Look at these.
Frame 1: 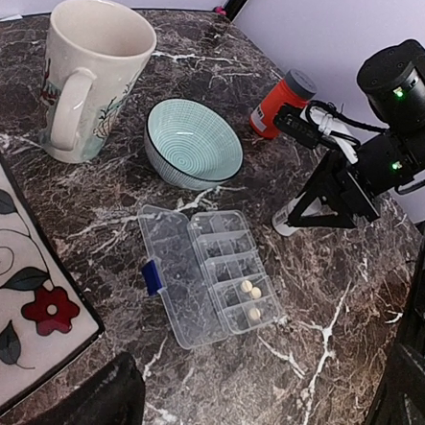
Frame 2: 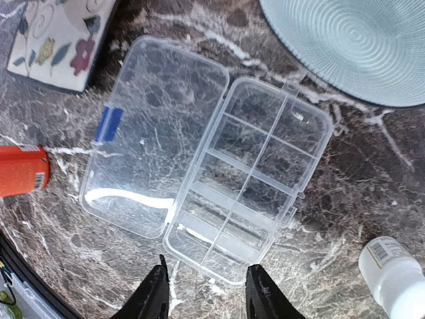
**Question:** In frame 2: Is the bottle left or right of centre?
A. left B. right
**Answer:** A. left

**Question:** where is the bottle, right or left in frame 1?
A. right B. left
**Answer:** A. right

